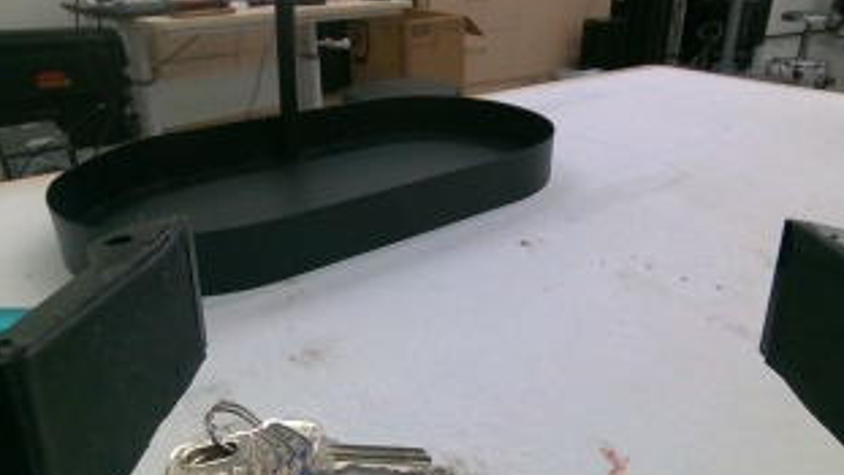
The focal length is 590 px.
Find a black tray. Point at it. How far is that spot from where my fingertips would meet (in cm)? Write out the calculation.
Where the fingertips would meet: at (473, 248), depth ≈ 11.4 cm
Black tray: at (405, 164), depth ≈ 40.1 cm
Ahead = object depth - fingertip depth = 40.1 - 11.4 = 28.7 cm
Right of the fingertips ≈ -2.2 cm
Down from the fingertips ≈ -3.8 cm
Distance = sqrt(ahead^2 + right^2 + down^2) = sqrt(28.7^2 + (-2.2)^2 + (-3.8)^2) = 29.0 cm
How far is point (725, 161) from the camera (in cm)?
41.8
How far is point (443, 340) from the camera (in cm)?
22.1
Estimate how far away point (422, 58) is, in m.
2.39
